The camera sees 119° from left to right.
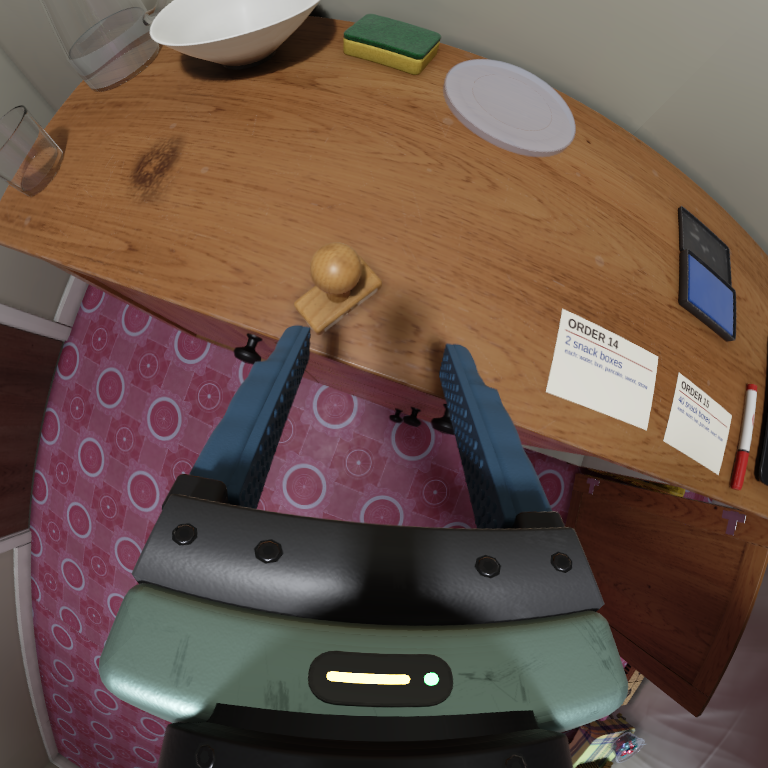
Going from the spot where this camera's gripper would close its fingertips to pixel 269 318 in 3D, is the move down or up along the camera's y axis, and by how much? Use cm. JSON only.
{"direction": "up", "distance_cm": 3.5}

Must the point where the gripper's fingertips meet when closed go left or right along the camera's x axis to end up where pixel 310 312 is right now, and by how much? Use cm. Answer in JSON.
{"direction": "left", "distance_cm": 4.9}

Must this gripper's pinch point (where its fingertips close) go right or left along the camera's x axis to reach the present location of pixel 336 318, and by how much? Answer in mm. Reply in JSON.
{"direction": "left", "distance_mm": 31}

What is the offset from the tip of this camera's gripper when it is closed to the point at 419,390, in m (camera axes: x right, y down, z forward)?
(0.030, 0.020, 0.110)

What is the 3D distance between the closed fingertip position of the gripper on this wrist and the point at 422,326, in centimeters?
12.0

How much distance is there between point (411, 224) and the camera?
0.937 ft

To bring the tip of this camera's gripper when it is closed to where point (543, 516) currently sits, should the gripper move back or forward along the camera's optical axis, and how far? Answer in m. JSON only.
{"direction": "back", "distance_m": 0.089}

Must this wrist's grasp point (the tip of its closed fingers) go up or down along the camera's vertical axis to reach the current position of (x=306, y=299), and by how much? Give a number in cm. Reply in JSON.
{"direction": "up", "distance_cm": 4.6}

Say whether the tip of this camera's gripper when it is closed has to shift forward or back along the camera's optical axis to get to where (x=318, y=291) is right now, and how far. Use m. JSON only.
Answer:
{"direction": "forward", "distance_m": 0.090}

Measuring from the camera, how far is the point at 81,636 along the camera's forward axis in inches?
34.98

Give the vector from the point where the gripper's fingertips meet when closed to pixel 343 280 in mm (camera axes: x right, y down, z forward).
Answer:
(-20, -44, 37)

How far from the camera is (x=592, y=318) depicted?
0.968 feet

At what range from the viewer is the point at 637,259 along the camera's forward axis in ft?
1.008

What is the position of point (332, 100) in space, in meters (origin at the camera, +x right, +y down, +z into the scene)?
(-0.052, -0.284, 0.291)

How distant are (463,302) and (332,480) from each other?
2.828 ft

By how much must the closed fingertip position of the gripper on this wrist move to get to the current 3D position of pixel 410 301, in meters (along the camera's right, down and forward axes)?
(0.024, -0.049, 0.113)

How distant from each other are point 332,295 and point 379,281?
3.9cm

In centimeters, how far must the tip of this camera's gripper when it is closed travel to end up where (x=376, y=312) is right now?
11.7

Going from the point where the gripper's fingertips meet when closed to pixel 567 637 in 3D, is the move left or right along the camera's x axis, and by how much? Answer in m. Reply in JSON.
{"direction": "right", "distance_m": 0.032}

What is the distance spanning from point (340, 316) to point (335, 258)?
0.066m
